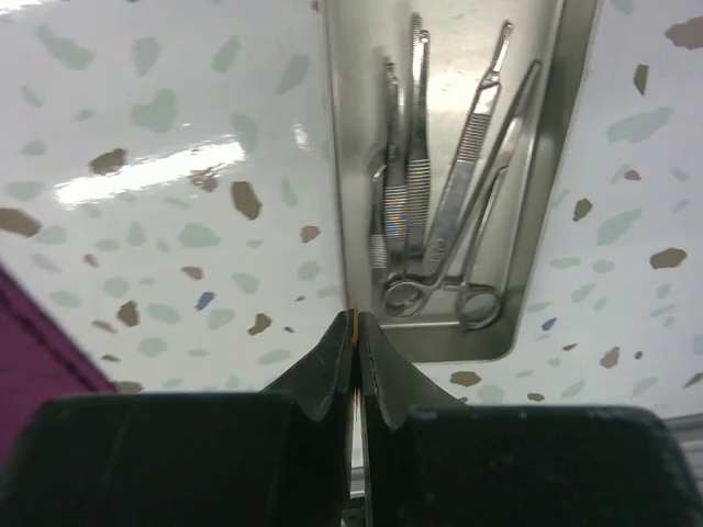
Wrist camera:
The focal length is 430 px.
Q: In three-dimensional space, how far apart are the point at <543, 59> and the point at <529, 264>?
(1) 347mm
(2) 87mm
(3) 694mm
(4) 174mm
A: (2) 87mm
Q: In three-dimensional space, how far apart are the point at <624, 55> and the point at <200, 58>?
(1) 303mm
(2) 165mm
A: (2) 165mm
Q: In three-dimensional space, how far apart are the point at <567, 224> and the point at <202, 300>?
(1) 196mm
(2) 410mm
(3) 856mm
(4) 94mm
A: (1) 196mm
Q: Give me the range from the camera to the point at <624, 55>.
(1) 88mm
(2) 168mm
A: (2) 168mm
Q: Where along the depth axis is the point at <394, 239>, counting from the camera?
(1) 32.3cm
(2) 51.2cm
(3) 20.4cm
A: (3) 20.4cm
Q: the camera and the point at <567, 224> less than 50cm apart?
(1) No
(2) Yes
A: (2) Yes
